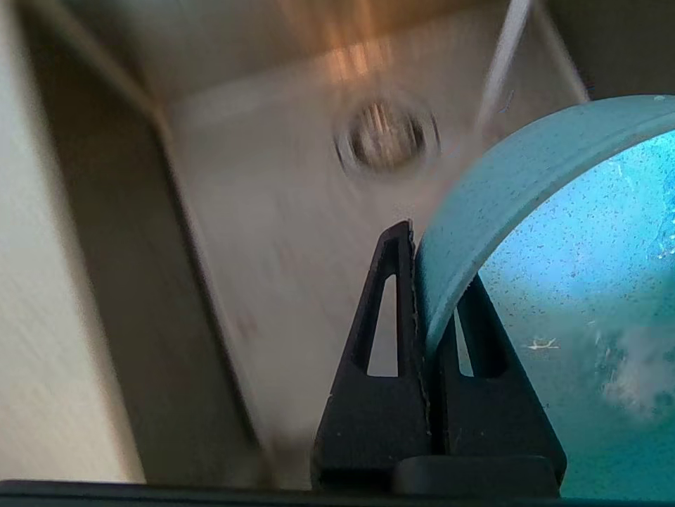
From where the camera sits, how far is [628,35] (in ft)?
1.36

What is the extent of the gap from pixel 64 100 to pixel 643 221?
373 mm

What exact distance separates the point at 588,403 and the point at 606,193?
0.07 metres

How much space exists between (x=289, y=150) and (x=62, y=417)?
335mm

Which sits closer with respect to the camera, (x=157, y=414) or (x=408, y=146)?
(x=157, y=414)

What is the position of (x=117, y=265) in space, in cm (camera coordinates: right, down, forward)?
(-15.5, 0.9, 33.5)

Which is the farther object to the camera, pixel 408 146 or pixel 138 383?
pixel 408 146

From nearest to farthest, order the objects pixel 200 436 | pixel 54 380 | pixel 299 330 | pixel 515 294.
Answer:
pixel 515 294 < pixel 54 380 < pixel 200 436 < pixel 299 330

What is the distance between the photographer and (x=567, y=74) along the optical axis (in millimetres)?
511

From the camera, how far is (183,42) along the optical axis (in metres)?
0.43

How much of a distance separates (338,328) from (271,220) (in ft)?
0.45

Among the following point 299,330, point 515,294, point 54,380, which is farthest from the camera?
point 299,330

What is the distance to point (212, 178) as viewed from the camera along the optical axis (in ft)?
1.64

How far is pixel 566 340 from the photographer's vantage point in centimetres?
15.4

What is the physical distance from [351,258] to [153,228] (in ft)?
0.64

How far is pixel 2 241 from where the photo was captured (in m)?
0.28

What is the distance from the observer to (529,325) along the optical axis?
0.15m

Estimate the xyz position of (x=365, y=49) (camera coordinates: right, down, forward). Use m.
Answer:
(0.034, -0.229, 0.515)

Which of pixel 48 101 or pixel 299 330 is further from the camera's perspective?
pixel 299 330

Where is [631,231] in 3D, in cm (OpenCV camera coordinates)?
(9.6, -0.7, 14.0)

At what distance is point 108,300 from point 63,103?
0.494 ft

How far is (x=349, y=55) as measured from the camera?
0.52 m

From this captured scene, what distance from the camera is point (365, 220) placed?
499 mm
